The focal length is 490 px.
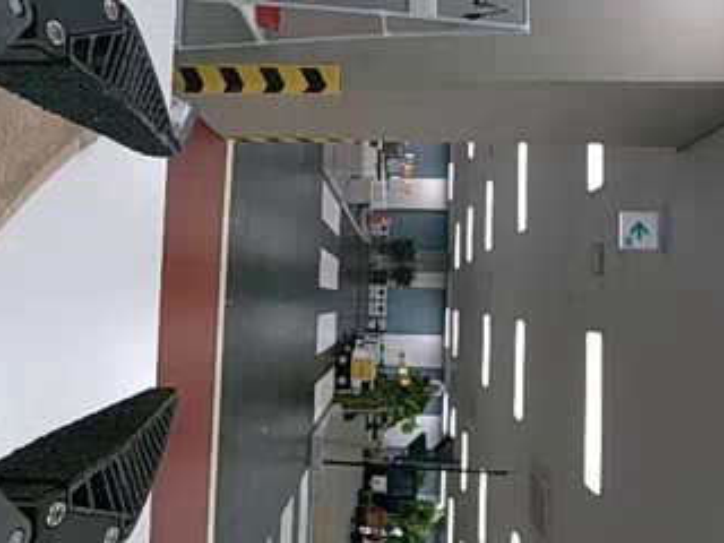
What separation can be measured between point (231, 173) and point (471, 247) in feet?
24.318

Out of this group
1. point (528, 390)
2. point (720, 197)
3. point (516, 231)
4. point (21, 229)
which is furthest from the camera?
point (516, 231)

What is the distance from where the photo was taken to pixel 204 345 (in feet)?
9.436

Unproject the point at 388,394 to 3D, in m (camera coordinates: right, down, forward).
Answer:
(0.481, 2.251, 8.977)

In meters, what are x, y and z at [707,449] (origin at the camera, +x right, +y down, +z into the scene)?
(1.770, 0.911, 2.479)

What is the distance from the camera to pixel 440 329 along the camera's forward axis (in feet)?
36.479

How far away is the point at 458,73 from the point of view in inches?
83.57

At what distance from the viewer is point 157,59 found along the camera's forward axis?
0.583m

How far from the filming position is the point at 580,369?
4.259 meters

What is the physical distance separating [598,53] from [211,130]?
2060mm

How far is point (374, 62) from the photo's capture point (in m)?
2.162

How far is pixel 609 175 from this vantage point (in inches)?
148.27

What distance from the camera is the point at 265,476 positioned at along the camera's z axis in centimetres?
423.3

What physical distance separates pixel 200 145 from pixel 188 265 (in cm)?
68.1

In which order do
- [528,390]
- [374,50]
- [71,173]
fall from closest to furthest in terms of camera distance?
[71,173]
[374,50]
[528,390]

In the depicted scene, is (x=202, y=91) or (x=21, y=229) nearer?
(x=21, y=229)

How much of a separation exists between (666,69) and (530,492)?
4925 millimetres

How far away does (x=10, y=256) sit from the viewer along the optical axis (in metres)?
0.373

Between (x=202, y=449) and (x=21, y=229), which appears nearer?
(x=21, y=229)

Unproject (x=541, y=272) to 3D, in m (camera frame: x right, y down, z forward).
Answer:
(2.031, 0.012, 5.511)

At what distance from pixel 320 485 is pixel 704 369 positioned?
17.518ft

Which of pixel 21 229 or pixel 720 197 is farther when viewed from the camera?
pixel 720 197

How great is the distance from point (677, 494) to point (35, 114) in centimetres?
339.1
